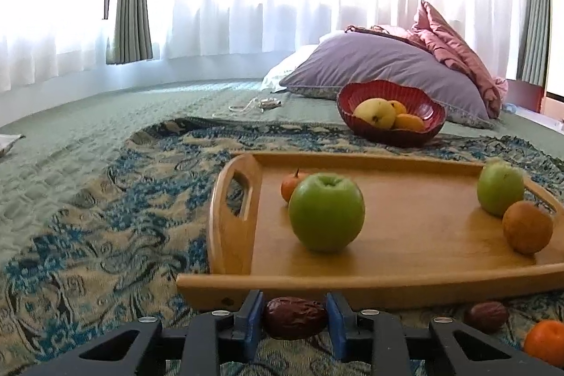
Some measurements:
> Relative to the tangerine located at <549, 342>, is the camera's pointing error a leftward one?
yes
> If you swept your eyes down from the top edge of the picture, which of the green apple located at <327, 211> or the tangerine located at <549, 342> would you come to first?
the green apple
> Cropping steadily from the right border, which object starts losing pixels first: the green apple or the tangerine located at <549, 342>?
the tangerine
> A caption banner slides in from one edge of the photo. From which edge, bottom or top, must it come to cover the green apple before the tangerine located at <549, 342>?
top
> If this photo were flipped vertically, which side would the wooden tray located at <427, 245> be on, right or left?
right
